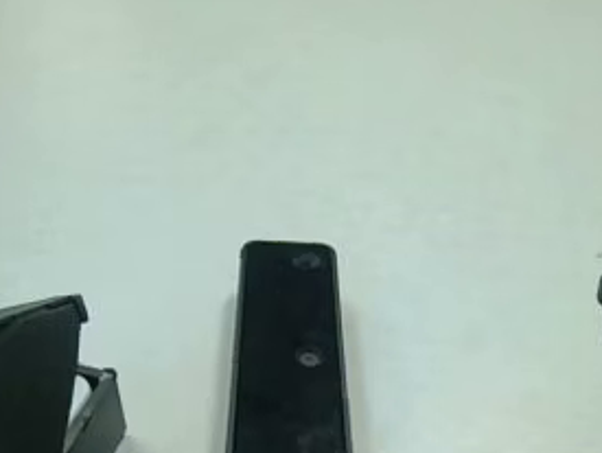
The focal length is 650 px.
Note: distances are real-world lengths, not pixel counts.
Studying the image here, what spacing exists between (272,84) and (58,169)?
108 mm

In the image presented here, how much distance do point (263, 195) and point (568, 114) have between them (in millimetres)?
160

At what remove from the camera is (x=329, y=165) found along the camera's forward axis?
0.847ft

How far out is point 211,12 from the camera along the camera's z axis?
36.9 cm

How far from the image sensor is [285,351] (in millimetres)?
159

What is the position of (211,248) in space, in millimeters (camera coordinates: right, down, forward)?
(-29, 7, 213)

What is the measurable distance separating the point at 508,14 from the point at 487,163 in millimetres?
175

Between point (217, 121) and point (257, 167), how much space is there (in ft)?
0.120

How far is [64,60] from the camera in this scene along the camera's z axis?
1.018 feet

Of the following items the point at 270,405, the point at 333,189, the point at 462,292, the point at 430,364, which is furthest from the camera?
the point at 333,189

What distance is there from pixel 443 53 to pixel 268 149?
0.136 m

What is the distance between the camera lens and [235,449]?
136mm

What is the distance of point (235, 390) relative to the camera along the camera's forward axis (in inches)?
5.86

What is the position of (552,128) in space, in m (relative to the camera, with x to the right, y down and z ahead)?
(0.113, -0.044, 0.297)

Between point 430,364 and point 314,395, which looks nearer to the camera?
point 314,395

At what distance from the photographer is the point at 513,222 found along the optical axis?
237 mm

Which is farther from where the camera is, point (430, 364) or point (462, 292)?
point (462, 292)

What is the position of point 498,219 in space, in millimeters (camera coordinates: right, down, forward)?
(72, -2, 236)

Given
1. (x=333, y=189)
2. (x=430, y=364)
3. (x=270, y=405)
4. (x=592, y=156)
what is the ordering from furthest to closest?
(x=592, y=156), (x=333, y=189), (x=430, y=364), (x=270, y=405)

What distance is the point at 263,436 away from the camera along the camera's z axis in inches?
5.45

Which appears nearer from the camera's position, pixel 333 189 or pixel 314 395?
pixel 314 395

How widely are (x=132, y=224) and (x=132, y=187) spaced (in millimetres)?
22

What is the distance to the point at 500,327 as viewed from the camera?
192mm
